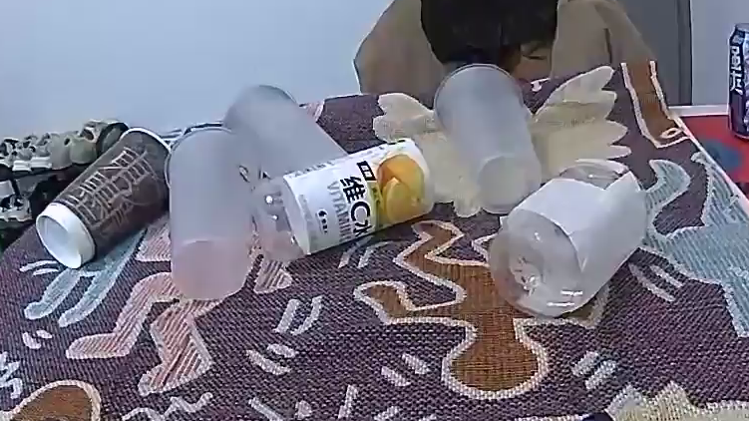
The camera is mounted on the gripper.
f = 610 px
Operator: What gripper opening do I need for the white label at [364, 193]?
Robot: about 0.061 metres
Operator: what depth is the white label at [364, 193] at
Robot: about 0.445 metres
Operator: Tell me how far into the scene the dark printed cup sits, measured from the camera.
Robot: about 0.539 metres
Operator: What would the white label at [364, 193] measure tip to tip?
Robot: about 0.109 metres
